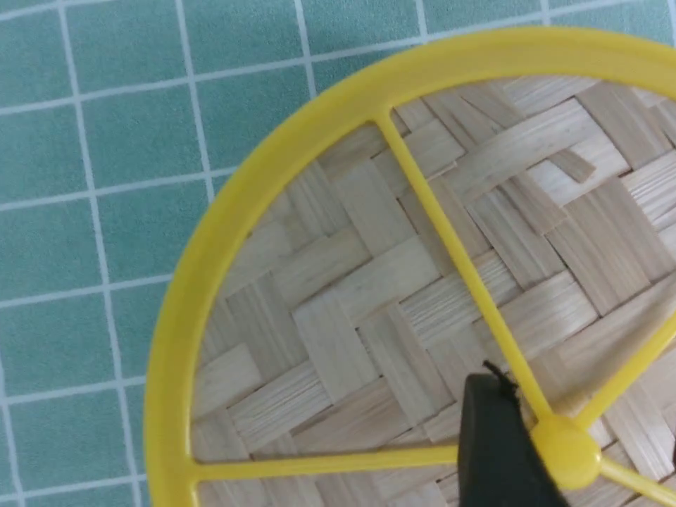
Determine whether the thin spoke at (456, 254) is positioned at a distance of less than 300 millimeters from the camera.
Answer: yes
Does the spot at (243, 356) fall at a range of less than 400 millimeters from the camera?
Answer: yes
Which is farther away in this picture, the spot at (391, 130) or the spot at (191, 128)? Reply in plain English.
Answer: In terms of distance to the camera, between the spot at (391, 130) and the spot at (191, 128) the larger belongs to the spot at (191, 128).
